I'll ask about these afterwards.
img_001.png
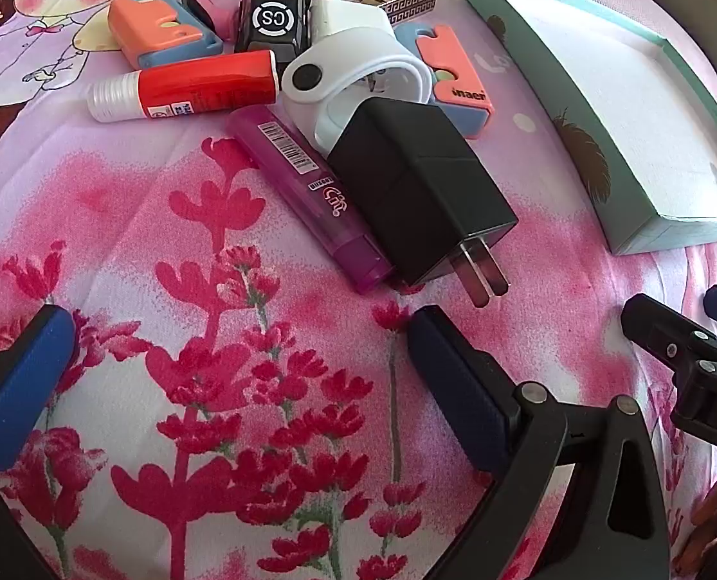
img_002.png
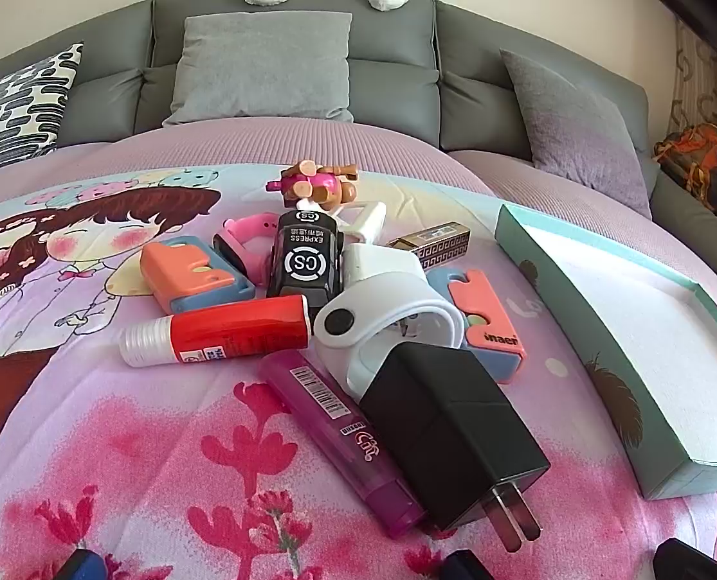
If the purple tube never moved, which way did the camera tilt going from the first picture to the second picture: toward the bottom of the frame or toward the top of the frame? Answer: Toward the top of the frame.
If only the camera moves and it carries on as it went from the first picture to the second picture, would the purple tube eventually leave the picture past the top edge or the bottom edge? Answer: The bottom edge.
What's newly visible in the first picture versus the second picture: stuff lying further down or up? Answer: Down.
